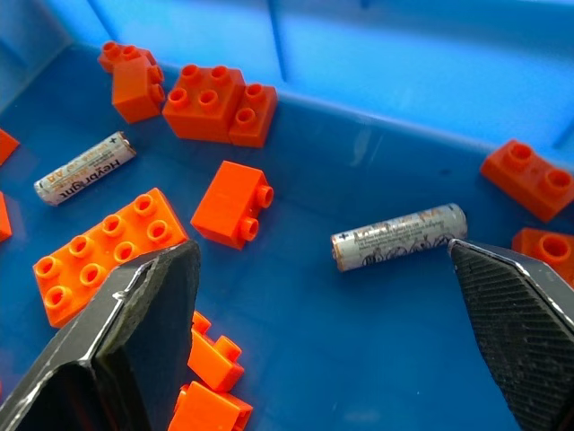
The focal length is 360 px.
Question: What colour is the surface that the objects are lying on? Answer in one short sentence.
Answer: The surface is blue.

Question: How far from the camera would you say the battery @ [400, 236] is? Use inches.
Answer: Depth: 4.9 inches.

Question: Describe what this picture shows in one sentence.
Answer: Two black gripper fingers reach into a blue bin holding scattered orange toy bricks and two small batteries.

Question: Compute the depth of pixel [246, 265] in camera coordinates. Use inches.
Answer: The depth is 5.6 inches.

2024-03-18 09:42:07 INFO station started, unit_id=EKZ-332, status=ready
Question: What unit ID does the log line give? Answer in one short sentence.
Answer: The unit ID is EKZ-332.

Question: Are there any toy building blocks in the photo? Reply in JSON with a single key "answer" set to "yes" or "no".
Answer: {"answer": "yes"}

